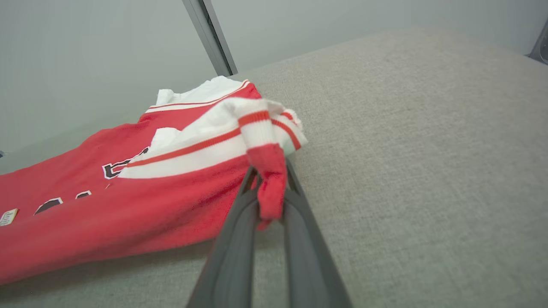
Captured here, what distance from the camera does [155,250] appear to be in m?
0.14

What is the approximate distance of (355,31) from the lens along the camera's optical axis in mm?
583

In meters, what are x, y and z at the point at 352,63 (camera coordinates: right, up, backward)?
(0.106, 0.118, -0.275)

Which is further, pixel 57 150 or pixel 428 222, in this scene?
pixel 57 150

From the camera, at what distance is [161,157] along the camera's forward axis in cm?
15.9

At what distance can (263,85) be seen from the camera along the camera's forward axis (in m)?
0.29

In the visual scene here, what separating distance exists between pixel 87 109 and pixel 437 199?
0.93 metres

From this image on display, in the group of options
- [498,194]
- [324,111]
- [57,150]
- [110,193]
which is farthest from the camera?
[57,150]

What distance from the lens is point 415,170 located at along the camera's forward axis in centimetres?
14.7

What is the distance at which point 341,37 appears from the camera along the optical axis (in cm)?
59.1

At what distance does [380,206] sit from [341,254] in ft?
0.13

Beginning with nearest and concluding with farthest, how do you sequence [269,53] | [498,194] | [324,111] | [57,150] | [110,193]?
[498,194], [110,193], [324,111], [57,150], [269,53]

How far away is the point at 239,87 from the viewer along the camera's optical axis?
283 mm

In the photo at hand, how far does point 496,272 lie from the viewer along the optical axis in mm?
101

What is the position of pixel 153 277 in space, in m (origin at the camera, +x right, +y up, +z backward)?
(-0.083, -0.087, -0.141)

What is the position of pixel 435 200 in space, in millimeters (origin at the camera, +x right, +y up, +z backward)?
(104, -32, -131)

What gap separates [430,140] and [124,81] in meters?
0.77

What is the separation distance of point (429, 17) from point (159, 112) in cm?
72.5

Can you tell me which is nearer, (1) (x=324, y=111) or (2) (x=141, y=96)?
(1) (x=324, y=111)

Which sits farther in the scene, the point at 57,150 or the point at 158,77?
the point at 158,77

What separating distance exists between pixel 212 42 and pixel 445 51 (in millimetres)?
542

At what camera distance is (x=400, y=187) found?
0.466 feet

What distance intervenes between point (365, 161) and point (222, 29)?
1.875ft
